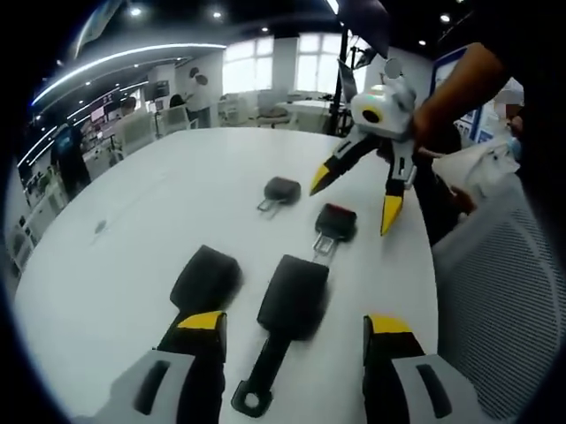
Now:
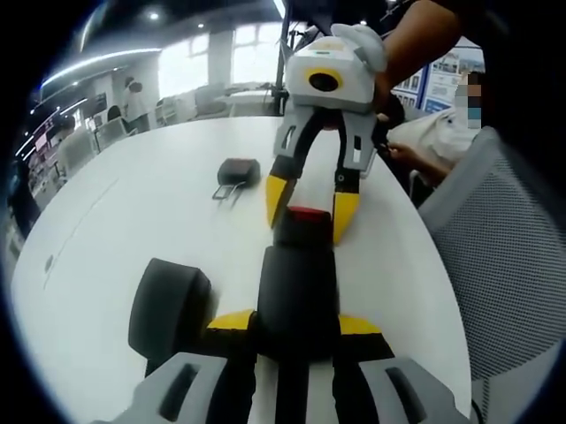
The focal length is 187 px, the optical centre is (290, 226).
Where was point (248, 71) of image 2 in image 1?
[312, 80]
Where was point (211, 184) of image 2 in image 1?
[258, 193]
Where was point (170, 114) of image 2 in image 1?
[232, 110]
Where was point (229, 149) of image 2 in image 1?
[280, 165]
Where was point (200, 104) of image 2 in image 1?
[262, 106]
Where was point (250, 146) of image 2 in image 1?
[299, 164]
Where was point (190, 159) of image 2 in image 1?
[245, 168]
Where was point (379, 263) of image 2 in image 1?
[375, 288]
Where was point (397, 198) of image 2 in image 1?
[416, 234]
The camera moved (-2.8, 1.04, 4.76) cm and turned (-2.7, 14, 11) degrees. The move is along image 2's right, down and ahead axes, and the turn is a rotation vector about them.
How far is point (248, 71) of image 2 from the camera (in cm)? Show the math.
In image 1: (312, 80)
Lens distortion: too large to triangulate
Depth by eye ≈ 344.5 cm
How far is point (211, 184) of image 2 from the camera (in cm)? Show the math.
In image 1: (258, 193)
Lens distortion: too large to triangulate
Depth by eye ≈ 24.3 cm
